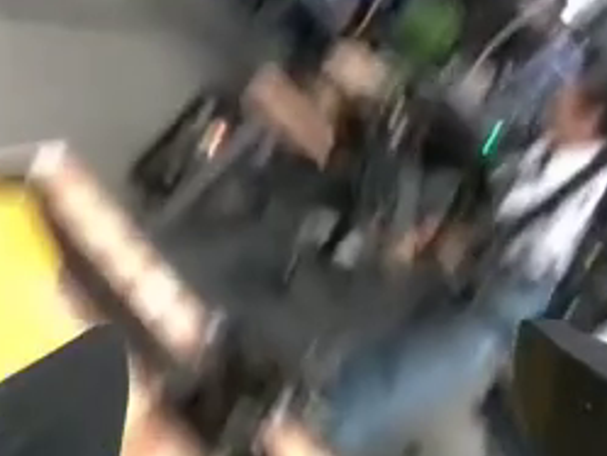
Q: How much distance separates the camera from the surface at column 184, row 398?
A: 87.3 cm
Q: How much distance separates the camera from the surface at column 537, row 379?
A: 10.2 cm
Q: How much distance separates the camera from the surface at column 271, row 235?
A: 240.6 cm
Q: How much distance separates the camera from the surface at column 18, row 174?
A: 90.0 cm
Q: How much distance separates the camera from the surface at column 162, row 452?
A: 80.0 cm
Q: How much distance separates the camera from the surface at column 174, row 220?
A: 230.8 cm
